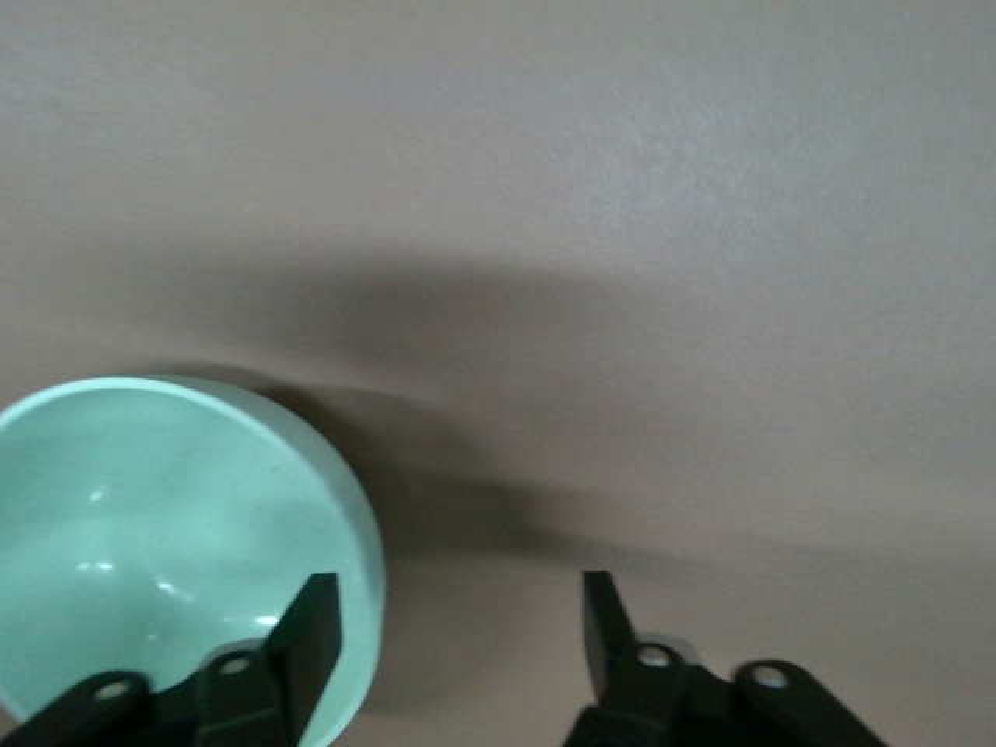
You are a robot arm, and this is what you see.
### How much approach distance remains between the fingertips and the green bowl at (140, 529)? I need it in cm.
6 centimetres

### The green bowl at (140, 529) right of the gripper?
No

